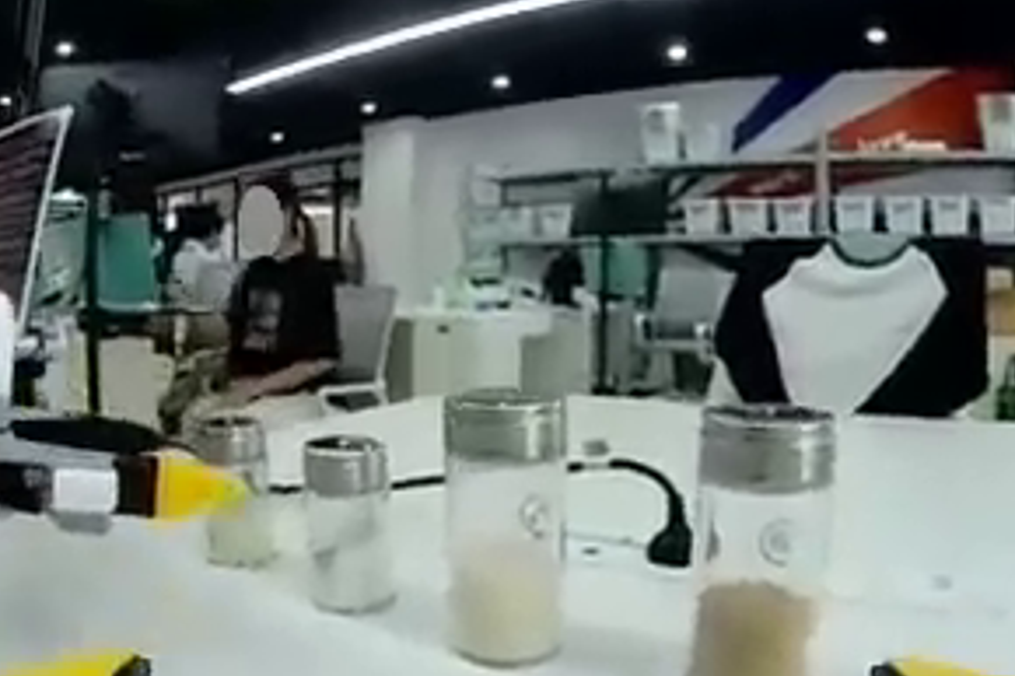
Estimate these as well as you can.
Any idea how wide the tall white-filled bottle @ (x=505, y=523) is? ~2.0 in.
What distance separates the short bottles from the camera? ~14.2 in.
As seen in the photo, which lies farther from the camera: the tall white-filled bottle @ (x=505, y=523) or the brown-filled bottle @ (x=757, y=558)? The tall white-filled bottle.
